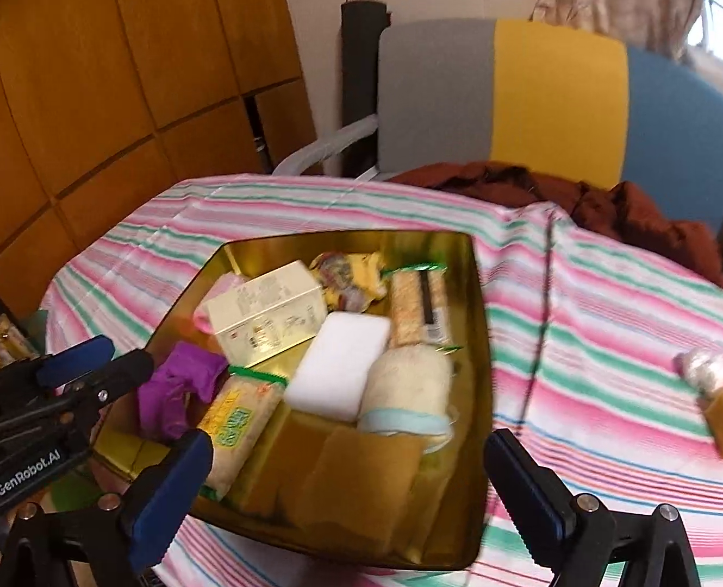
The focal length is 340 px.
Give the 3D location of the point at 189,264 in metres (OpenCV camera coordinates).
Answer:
(-0.256, -0.050, 0.455)

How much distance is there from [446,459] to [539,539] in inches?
5.66

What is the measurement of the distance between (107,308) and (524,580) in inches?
23.44

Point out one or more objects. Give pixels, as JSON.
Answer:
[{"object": "tan block", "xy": [718, 398]}]

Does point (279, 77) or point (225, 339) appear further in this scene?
point (279, 77)

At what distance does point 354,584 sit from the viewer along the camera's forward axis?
0.474ft

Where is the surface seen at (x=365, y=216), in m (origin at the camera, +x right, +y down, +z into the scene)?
(0.005, -0.109, 0.464)

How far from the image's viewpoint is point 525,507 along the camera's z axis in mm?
70

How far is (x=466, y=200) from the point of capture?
18.51 inches

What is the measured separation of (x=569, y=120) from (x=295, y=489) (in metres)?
0.98

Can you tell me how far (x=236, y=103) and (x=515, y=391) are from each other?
4.249ft

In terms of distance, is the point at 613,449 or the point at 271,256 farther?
the point at 271,256

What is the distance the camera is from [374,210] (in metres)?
0.47

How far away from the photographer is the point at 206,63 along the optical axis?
2.892ft

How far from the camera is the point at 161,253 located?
50.3 centimetres

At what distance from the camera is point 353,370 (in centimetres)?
24.4

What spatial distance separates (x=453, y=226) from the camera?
1.361 feet

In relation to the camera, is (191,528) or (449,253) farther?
(449,253)
